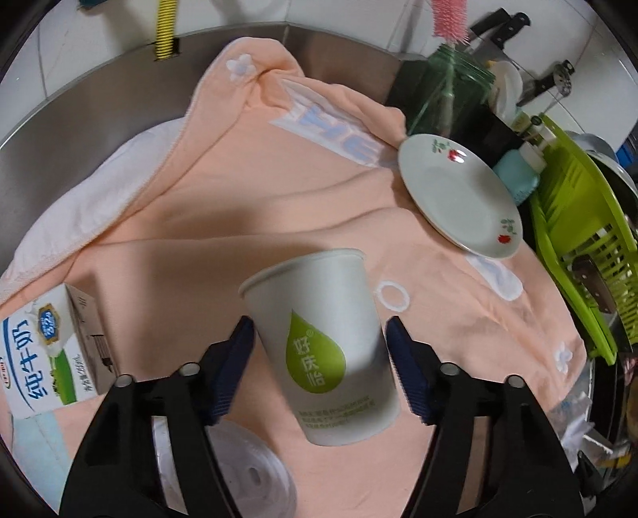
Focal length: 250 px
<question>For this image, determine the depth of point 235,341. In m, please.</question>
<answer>It's about 0.091 m away.</answer>
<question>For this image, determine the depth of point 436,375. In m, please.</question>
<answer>It's about 0.072 m away.</answer>
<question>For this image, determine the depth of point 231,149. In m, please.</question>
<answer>It's about 0.219 m away.</answer>
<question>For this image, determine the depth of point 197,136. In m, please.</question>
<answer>It's about 0.181 m away.</answer>
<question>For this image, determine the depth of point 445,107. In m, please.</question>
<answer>It's about 0.274 m away.</answer>
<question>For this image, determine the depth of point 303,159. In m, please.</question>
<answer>It's about 0.233 m away.</answer>
